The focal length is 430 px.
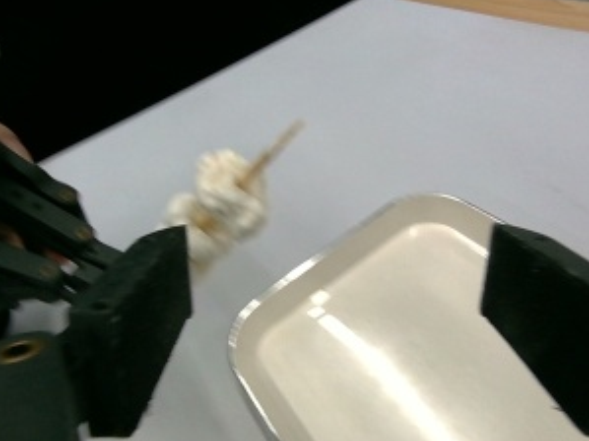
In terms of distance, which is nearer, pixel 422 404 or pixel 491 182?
pixel 422 404

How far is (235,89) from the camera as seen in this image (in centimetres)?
46.5

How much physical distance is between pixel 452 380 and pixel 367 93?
0.270 m

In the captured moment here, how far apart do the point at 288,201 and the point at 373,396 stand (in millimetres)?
152

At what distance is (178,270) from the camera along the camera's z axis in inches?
3.66

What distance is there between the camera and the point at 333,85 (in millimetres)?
412

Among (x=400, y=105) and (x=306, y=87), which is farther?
(x=306, y=87)

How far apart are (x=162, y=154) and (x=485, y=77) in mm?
291

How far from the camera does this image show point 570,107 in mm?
295

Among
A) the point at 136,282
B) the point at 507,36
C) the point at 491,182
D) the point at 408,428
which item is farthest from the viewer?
the point at 507,36

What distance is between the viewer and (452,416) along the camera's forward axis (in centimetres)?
17.3

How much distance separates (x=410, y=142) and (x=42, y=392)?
296 mm

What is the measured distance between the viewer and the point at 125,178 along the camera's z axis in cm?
38.9

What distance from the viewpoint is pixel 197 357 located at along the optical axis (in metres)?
0.231

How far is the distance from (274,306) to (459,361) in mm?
94

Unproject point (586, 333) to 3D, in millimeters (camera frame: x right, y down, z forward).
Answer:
(47, 18, 68)

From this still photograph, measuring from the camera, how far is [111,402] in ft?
0.220

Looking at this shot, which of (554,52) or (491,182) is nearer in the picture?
(491,182)

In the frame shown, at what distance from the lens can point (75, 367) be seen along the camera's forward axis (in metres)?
0.065

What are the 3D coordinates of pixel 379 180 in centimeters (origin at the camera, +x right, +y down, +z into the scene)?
(5.8, -2.8, 29.4)

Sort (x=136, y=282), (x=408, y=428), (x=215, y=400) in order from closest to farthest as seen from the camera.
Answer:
(x=136, y=282) → (x=408, y=428) → (x=215, y=400)

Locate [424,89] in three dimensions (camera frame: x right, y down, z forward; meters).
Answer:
(0.110, -0.111, 0.362)
